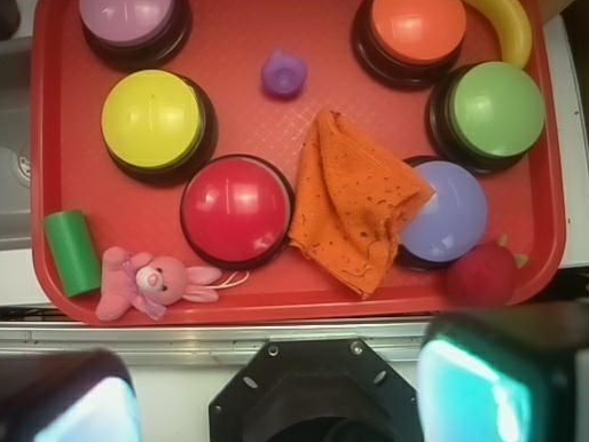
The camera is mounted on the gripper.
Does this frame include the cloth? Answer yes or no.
yes

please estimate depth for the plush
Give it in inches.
~10.4 in

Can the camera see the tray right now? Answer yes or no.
yes

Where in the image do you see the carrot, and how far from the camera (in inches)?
not found

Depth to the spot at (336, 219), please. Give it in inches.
~10.9 in

